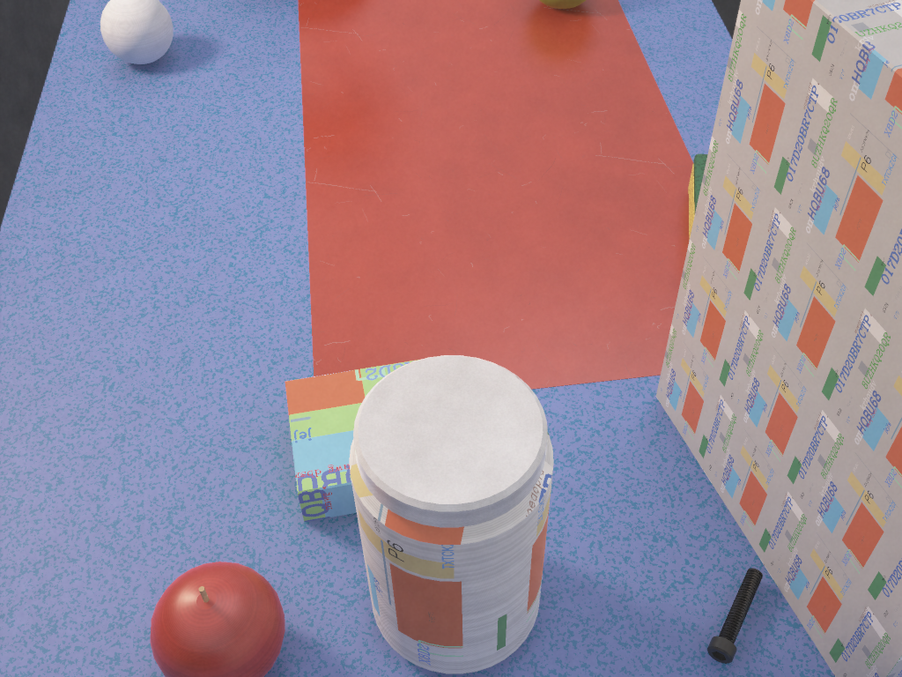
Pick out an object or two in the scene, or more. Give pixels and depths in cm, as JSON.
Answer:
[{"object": "jar", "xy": [453, 509], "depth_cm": 36.7}]

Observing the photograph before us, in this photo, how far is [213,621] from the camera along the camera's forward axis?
0.433 m

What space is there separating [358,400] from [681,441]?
18.2 centimetres

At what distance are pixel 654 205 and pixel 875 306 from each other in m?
0.339

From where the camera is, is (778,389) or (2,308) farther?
(2,308)

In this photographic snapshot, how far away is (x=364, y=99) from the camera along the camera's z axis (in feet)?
2.579

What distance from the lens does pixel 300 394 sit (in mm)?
550

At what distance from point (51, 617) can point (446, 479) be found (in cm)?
24.6

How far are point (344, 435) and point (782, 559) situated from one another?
230 mm

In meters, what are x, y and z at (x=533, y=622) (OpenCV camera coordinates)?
(0.039, 0.136, 0.476)

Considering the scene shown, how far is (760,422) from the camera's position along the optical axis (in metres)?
0.470

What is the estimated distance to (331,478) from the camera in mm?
512

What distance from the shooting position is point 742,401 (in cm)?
48.1

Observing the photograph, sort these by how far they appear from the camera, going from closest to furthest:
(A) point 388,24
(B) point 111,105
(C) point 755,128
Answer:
(C) point 755,128
(B) point 111,105
(A) point 388,24

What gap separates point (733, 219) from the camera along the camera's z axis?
17.49 inches

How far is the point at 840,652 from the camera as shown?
0.456 m

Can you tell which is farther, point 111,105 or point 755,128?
point 111,105

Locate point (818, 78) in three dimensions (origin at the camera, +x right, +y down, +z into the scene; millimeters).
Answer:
(133, -94, 361)
